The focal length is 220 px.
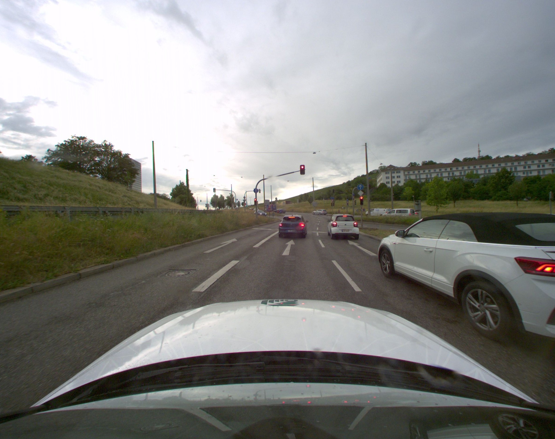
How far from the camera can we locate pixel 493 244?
278cm

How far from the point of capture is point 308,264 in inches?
273

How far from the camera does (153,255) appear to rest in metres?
8.41

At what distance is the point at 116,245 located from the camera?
296 inches

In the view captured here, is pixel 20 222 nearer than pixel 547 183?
Yes

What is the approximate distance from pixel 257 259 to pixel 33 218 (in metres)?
7.31

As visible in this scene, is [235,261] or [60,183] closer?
[235,261]

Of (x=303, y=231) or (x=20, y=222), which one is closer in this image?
(x=20, y=222)

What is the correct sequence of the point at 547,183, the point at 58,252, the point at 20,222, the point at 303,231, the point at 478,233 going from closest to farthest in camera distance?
the point at 478,233 → the point at 58,252 → the point at 20,222 → the point at 303,231 → the point at 547,183

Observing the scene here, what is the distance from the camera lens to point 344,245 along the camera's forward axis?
1096cm

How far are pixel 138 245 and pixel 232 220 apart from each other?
11.3 m

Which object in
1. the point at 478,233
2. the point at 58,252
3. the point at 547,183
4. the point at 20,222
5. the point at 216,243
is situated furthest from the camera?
the point at 547,183

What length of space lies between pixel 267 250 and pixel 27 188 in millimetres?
27885

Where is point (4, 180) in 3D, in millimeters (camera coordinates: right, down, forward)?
(-26132, -3667, 21326)

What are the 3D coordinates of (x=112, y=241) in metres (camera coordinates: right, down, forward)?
(-5.56, 0.74, 7.57)

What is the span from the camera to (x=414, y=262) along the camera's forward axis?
4256 millimetres

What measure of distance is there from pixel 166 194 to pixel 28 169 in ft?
168

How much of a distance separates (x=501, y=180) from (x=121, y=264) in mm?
107557

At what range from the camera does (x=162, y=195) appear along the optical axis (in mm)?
76521

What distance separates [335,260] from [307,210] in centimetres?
7320

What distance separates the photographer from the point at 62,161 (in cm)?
4033

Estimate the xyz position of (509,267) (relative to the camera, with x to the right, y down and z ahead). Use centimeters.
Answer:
(256, 52, 250)

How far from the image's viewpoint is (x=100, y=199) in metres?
28.8
